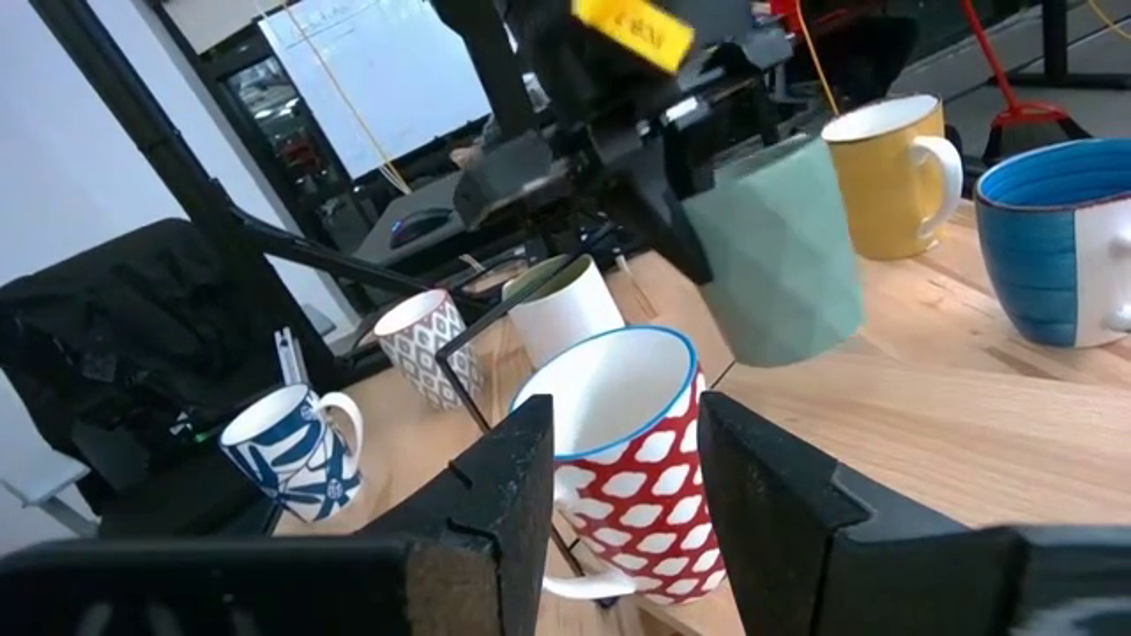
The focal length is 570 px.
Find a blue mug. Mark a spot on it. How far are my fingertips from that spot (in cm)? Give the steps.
Where the fingertips would meet: pixel (632, 414), depth ≈ 10.9 cm
Blue mug: pixel (1061, 239), depth ≈ 30.2 cm
Ahead = object depth − fingertip depth = 30.2 − 10.9 = 19.3 cm
Right of the fingertips ≈ 24.9 cm
Down from the fingertips ≈ -6.0 cm
Straight-line distance = √(ahead² + right² + down²) = √(19.3² + 24.9² + (-6.0)²) = 32.1 cm
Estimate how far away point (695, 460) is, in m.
0.222
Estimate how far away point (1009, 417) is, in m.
0.270
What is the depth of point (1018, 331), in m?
0.374
